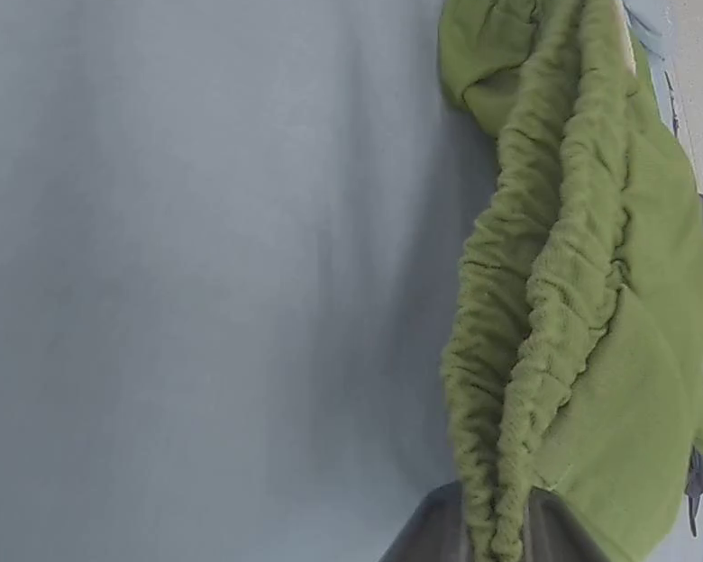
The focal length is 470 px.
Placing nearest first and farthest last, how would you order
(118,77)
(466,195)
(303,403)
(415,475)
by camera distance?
(118,77), (303,403), (415,475), (466,195)

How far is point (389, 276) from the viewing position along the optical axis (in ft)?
0.379

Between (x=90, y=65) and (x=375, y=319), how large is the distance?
0.249 ft

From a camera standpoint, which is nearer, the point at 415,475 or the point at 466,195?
the point at 415,475

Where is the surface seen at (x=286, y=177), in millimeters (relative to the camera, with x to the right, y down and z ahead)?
(-14, -20, 95)

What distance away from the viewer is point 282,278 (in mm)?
93

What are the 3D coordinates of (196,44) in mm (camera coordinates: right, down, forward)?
(-30, -42, 81)

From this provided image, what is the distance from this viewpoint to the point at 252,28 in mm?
90

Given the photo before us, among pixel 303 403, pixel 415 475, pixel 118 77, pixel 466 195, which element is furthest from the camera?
pixel 466 195

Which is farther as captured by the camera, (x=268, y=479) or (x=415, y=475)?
(x=415, y=475)

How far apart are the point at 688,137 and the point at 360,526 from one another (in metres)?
1.173

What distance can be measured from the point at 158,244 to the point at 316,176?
3.9 centimetres

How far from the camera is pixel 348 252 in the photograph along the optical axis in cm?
10.6

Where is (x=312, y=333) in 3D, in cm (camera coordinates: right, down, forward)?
(-0.8, 1.1, 9.7)

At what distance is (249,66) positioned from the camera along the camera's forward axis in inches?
3.51

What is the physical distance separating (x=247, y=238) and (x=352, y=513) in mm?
61

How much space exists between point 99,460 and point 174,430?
0.041 ft

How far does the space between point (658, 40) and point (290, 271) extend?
0.865m

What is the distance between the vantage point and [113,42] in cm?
6.9

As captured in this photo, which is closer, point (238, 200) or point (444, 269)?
point (238, 200)

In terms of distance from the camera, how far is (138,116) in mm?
73

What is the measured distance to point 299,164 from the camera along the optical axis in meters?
0.098

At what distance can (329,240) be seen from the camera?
10.2 cm
